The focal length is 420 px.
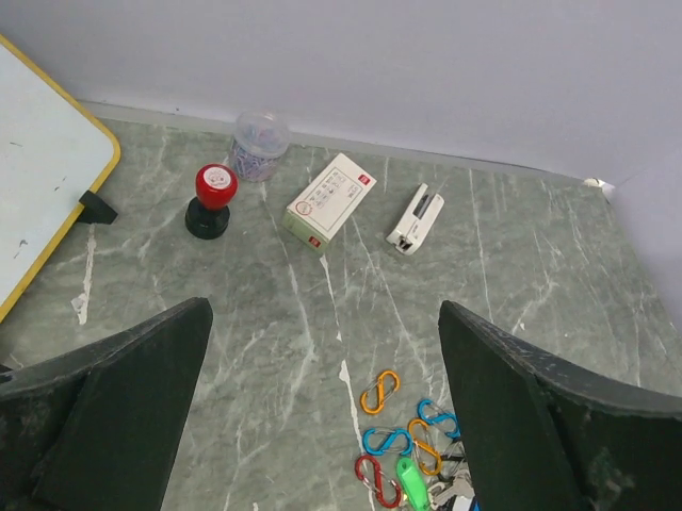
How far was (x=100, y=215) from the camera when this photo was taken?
35.5cm

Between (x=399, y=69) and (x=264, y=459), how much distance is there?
16.62 inches

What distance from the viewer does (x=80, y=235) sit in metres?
0.365

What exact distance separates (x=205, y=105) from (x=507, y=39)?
34.7 cm

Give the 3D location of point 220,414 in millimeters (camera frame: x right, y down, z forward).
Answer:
(-99, 130, 345)

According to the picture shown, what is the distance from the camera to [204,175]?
1.168 feet

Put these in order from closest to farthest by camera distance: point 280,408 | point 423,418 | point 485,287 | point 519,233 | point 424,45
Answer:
point 280,408, point 423,418, point 424,45, point 485,287, point 519,233

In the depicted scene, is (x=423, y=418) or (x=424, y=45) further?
(x=424, y=45)

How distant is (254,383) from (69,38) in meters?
0.349

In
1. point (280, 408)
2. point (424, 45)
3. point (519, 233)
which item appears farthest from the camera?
point (519, 233)

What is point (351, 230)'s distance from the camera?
0.491 meters

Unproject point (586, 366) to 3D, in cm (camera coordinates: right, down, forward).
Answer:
(32.5, 14.3, 54.6)

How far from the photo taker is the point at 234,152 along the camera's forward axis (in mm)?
440

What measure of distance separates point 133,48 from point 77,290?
0.755 ft

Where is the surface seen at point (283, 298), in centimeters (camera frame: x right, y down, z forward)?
(-5.6, 4.0, 41.7)

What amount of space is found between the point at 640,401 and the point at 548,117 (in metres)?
0.637

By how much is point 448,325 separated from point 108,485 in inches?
3.98

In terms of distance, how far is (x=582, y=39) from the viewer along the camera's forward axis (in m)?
0.480

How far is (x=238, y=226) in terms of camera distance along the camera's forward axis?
43.3 cm

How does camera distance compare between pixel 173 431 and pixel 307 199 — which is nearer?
pixel 173 431

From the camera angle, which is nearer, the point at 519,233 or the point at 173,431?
the point at 173,431

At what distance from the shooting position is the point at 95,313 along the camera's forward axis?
34.2cm

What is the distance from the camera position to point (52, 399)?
69 mm
